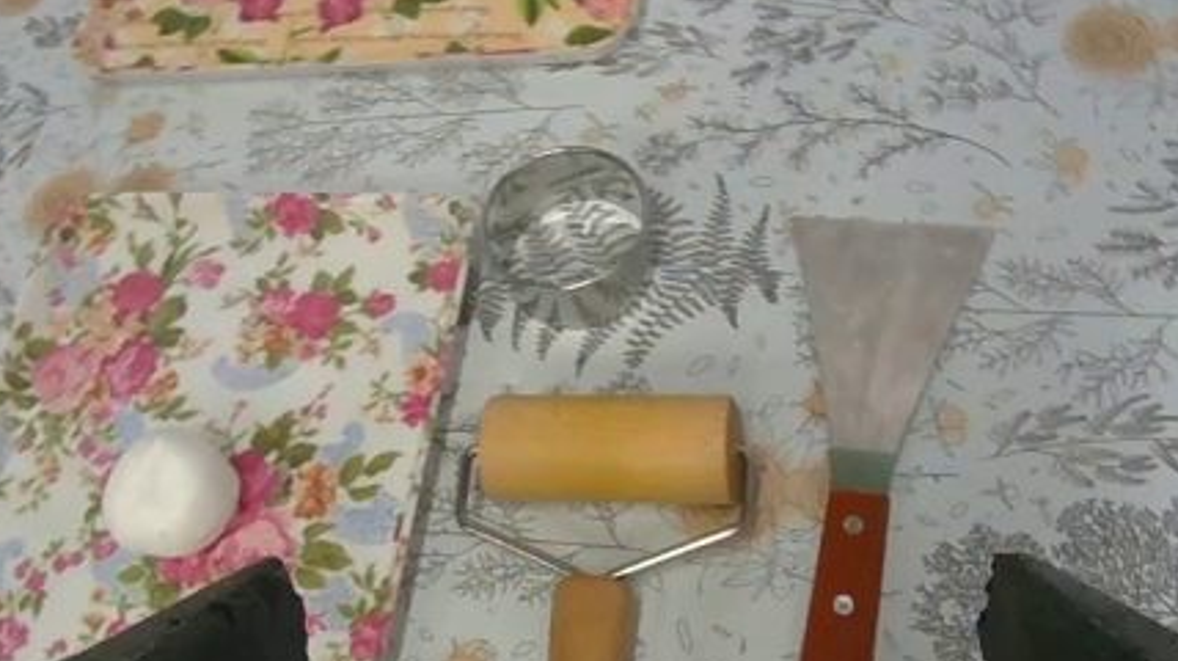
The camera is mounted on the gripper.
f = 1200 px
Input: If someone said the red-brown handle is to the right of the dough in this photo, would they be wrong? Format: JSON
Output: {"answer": "no"}
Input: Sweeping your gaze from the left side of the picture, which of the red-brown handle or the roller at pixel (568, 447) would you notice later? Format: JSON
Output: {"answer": "the red-brown handle"}
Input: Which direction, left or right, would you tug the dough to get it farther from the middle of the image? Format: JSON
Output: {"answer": "left"}
